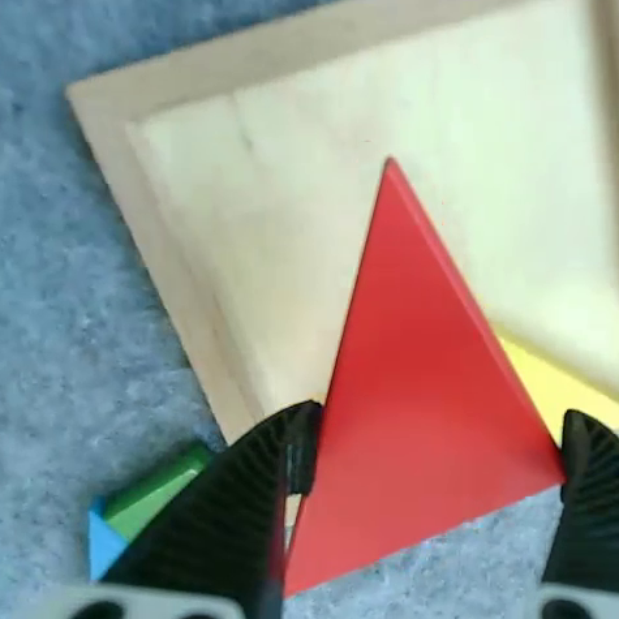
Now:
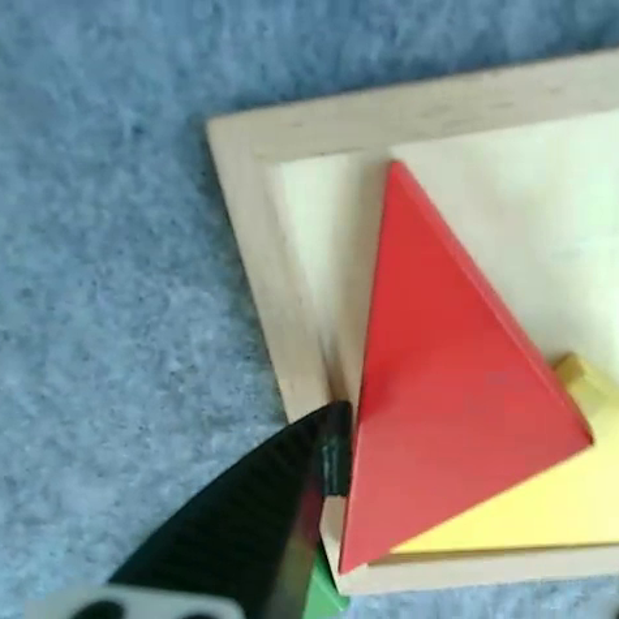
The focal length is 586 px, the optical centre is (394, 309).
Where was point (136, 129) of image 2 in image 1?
[16, 106]
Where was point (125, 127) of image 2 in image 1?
[6, 104]
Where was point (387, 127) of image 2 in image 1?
[220, 72]
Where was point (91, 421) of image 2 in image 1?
[18, 384]
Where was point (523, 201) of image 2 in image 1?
[357, 130]
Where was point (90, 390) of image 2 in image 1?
[12, 353]
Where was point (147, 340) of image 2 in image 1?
[57, 300]
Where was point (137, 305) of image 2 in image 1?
[42, 267]
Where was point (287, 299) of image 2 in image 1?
[164, 240]
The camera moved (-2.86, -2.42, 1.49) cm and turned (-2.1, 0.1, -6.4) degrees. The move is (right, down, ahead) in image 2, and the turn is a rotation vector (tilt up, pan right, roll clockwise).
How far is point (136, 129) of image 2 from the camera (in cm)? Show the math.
Same point in image 1: (16, 106)
Lens distortion: small
Corrected for the turn = (16, 106) rotated by (2.1, -0.1, 6.4) degrees = (36, 40)
Shift in x = 36 − 136 = -100 px
Pixels from centre = 36 − 394 = -358 px
Depth = (focal length × move right − pixels from centre × move ahead) / shift = (586 × (-2.86) − (-358) × 1.49) / (-100) = (-1675.96 − (-533.42)) / (-100) = -1142.54 / (-100) = 11.4 cm
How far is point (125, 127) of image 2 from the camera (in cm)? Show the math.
Same point in image 1: (6, 104)
Lens distortion: small
Corrected for the turn = (6, 104) rotated by (2.1, -0.1, 6.4) degrees = (26, 36)
Shift in x = 26 − 125 = -99 px
Pixels from centre = 26 − 394 = -368 px
Depth = (focal length × move right − pixels from centre × move ahead) / shift = (586 × (-2.86) − (-368) × 1.49) / (-99) = (-1675.96 − (-548.32)) / (-99) = -1127.64 / (-99) = 11.4 cm
